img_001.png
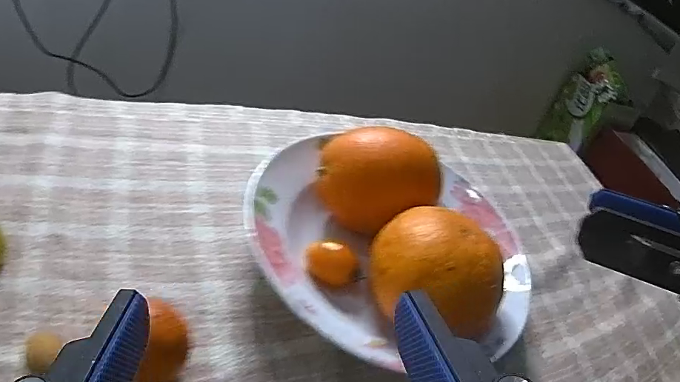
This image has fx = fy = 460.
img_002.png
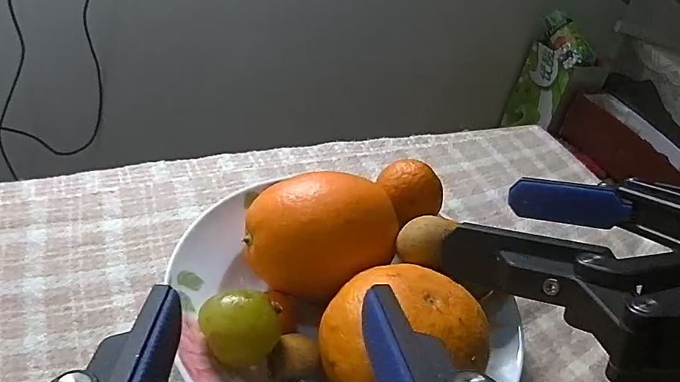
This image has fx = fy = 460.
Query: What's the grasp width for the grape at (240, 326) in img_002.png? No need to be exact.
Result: 0.03 metres
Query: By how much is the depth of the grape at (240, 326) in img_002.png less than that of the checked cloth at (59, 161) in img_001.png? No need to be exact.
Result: 0.10 metres
